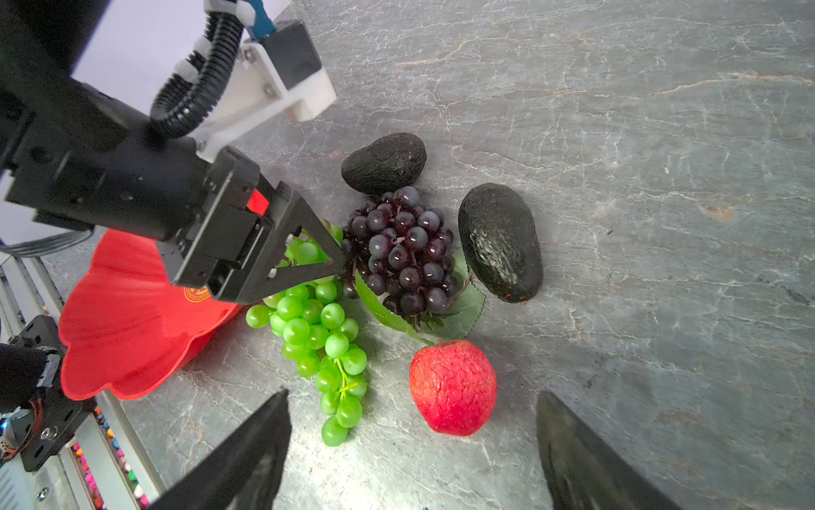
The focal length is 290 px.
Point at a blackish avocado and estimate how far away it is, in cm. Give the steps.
Location: (496, 224)
Edge pixels: (486, 183), (514, 302)
Size in the image = sqrt((514 - 486)^2 + (302 - 183)^2) = 122 px
Physical size ≈ 8.7 cm
Distance from the camera = focal length * physical size / size in the image = 290 * 8.7 / 122 = 20.7 cm
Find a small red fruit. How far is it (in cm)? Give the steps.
Location: (454, 386)
Edge pixels: (413, 399), (496, 379)
Size in the image = sqrt((496 - 413)^2 + (399 - 379)^2) = 85 px
Physical size ≈ 5.3 cm
Distance from the camera = focal length * physical size / size in the image = 290 * 5.3 / 85 = 18.1 cm
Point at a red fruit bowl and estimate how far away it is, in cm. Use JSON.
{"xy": [137, 324], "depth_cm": 32.1}
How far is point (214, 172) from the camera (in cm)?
14.6
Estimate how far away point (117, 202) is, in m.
0.129
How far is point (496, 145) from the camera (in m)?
0.307
